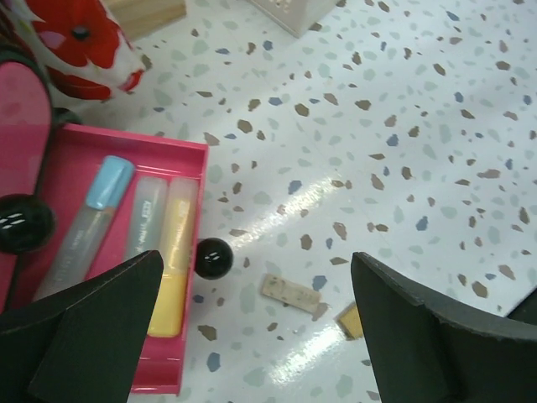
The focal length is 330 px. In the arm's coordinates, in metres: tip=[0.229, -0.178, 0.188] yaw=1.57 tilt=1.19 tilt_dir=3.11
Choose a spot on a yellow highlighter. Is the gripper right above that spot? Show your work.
Yellow highlighter: at (178, 230)
Spot straight below the gripper: (248, 292)
Error right in the image ≈ -0.054 m
Error up in the image ≈ 0.036 m
Image right, in the arm's axes = (cos(yaw), sin(yaw)) = (cos(1.57), sin(1.57)) = (0.001, 1.000)
Image up, in the arm's axes = (-sin(yaw), cos(yaw)) = (-1.000, 0.001)
Move = error right × image right + error up × image up = -0.054 × (0.001, 1.000) + 0.036 × (-1.000, 0.001) = (-0.036, -0.054) m
Goal = tip + move = (0.229, -0.178) + (-0.036, -0.054) = (0.193, -0.232) m
Length of the move = √((-0.036)² + (-0.054)²) = 0.065 m
Lined up (within 0.02 m)? 0.065 ≥ 0.02, so no
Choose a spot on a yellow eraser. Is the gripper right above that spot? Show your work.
Yellow eraser: at (349, 321)
Spot straight below the gripper: (248, 292)
Error right in the image ≈ 0.094 m
Error up in the image ≈ -0.027 m
Image right, in the arm's axes = (cos(yaw), sin(yaw)) = (cos(1.57), sin(1.57)) = (0.001, 1.000)
Image up, in the arm's axes = (-sin(yaw), cos(yaw)) = (-1.000, 0.001)
Move = error right × image right + error up × image up = 0.094 × (0.001, 1.000) + (-0.027) × (-1.000, 0.001) = (0.027, 0.094) m
Goal = tip + move = (0.229, -0.178) + (0.027, 0.094) = (0.256, -0.084) m
Length of the move = √(0.027² + 0.094²) = 0.098 m
Lined up (within 0.02 m)? 0.098 ≥ 0.02, so no
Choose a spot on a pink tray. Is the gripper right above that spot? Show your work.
Pink tray: at (79, 149)
Spot straight below the gripper: (248, 292)
Error right in the image ≈ -0.134 m
Error up in the image ≈ 0.097 m
Image right, in the arm's axes = (cos(yaw), sin(yaw)) = (cos(1.57), sin(1.57)) = (0.001, 1.000)
Image up, in the arm's axes = (-sin(yaw), cos(yaw)) = (-1.000, 0.001)
Move = error right × image right + error up × image up = -0.134 × (0.001, 1.000) + 0.097 × (-1.000, 0.001) = (-0.097, -0.134) m
Goal = tip + move = (0.229, -0.178) + (-0.097, -0.134) = (0.132, -0.312) m
Length of the move = √((-0.097)² + (-0.134)²) = 0.165 m
Lined up (within 0.02 m)? 0.165 ≥ 0.02, so no
